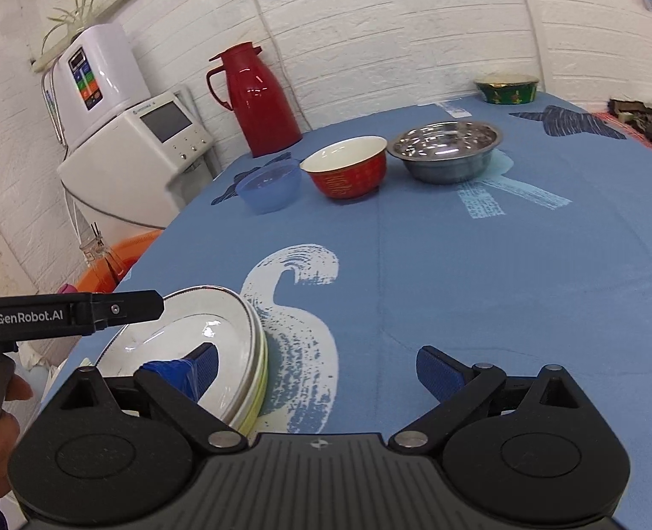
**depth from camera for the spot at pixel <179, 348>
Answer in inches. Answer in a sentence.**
The z-distance from the camera to the spot at pixel <179, 348> is 9.7 inches.

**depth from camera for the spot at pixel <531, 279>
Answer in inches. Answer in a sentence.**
The z-distance from the camera to the spot at pixel <531, 279> is 7.9 inches.

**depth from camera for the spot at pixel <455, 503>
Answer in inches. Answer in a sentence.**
The z-distance from the camera to the spot at pixel <455, 503> is 1.5 inches.

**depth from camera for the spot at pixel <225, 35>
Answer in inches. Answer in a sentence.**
The z-distance from the camera to the spot at pixel <225, 35> is 25.8 inches.

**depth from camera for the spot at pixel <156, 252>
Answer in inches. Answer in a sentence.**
The z-distance from the camera to the spot at pixel <156, 252> is 19.1 inches.

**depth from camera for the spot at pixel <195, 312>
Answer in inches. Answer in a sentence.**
The z-distance from the camera to the spot at pixel <195, 312> is 10.6 inches.

